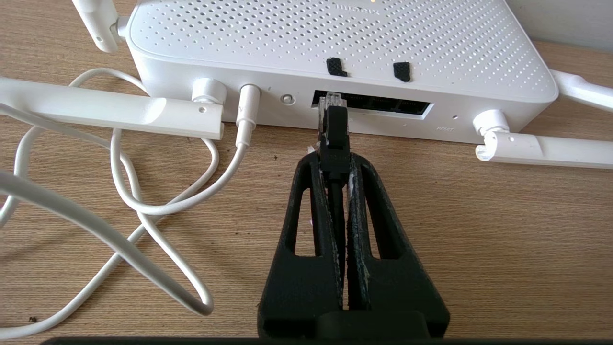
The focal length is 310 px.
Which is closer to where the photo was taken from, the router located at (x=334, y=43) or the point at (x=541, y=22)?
The router located at (x=334, y=43)
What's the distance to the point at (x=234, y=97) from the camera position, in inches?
About 5.4 inches
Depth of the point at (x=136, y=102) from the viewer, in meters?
About 0.118 meters
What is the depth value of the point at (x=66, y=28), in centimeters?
About 16.8 centimeters
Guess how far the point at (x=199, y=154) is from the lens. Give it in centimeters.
About 14.0 centimeters
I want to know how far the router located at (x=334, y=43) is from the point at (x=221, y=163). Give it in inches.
About 2.9 inches
